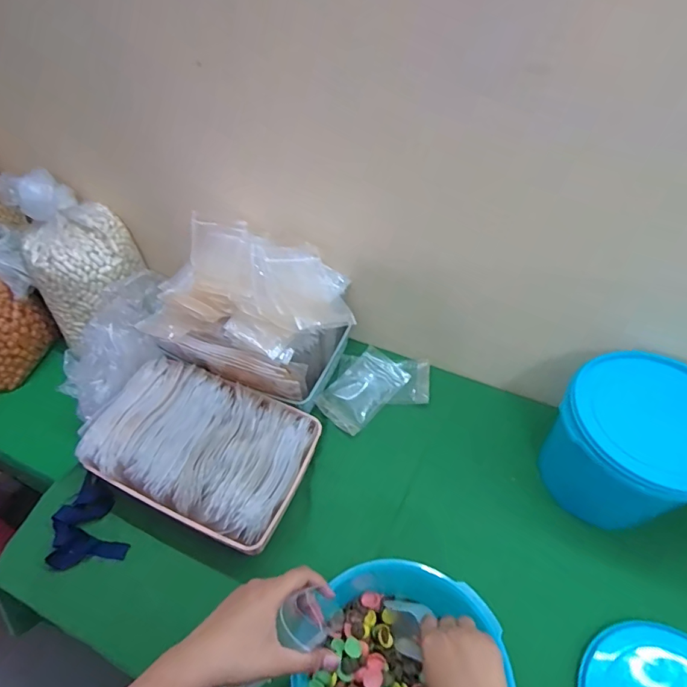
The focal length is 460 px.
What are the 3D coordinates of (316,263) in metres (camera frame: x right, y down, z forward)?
(-0.047, -0.130, 0.770)

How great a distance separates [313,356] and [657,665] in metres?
0.603

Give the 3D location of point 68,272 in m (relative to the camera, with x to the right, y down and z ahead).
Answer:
(-0.533, -0.136, 0.865)

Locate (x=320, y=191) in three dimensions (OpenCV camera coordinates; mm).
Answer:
(-39, -240, 754)

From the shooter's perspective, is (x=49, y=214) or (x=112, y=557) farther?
(x=49, y=214)

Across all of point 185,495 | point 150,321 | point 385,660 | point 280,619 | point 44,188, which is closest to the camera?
point 280,619

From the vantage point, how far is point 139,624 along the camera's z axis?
0.651m

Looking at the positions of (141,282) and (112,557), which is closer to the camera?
(112,557)

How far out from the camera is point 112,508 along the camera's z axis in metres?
0.685

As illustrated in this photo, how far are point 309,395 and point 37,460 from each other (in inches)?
48.26

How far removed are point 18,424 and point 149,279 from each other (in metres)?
0.857

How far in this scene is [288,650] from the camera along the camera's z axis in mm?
393

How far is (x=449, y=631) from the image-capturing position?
0.442 metres

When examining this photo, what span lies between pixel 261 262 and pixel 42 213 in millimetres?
516

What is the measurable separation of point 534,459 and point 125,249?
85.7cm

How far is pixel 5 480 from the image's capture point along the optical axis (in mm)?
1303

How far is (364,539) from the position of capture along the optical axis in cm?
68.9

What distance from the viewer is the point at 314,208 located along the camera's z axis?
777mm

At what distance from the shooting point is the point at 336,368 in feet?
2.858

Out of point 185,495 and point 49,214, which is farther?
point 49,214

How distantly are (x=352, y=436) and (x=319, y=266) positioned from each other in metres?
0.290

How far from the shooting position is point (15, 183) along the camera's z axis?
2.761ft

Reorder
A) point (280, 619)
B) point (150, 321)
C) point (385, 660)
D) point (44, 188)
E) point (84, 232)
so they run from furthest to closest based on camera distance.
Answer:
point (84, 232), point (44, 188), point (150, 321), point (385, 660), point (280, 619)
